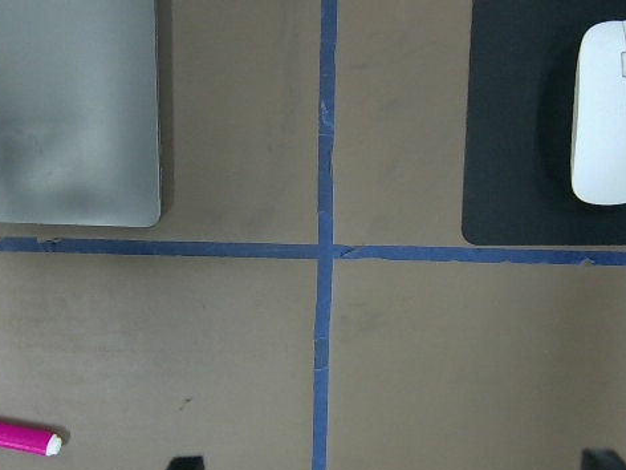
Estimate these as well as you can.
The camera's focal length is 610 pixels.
Depth to the spot at pixel (202, 327), please. Tell me briefly.

42.3 cm or so.

If I'm looking through this camera, how far away is the spot at pixel (455, 454)? Tell me briefly.

It's about 43.6 cm away.

Distance from the spot at pixel (215, 152) to the spot at pixel (16, 262)? Tell me briefly.

Somewhere around 15.3 cm.

Tell me how far into the scene the spot at pixel (66, 202) sits, measured from the camera. Tell me briefly.

About 40.1 cm.

How far does the spot at pixel (16, 262) lie from the point of view of this shot? Tell me briefly.

About 41.8 cm.

what is distance of the spot at pixel (417, 316) to the camera
Tell me briefly.

About 41.6 cm.

